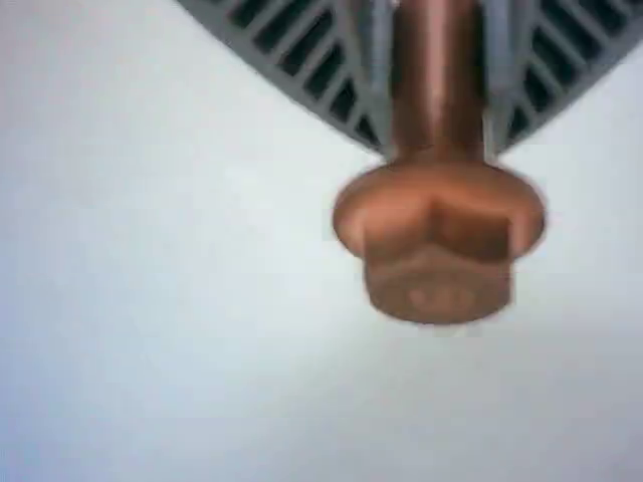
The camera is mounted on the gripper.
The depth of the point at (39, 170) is 0.143 metres.
